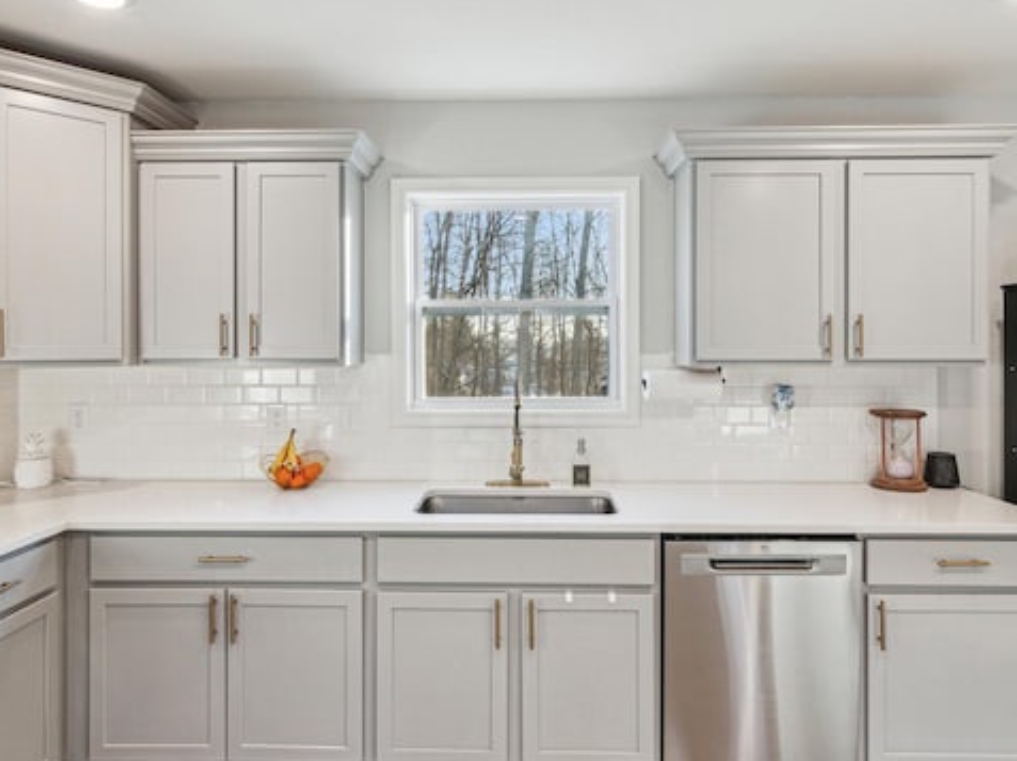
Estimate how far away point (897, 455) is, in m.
2.906
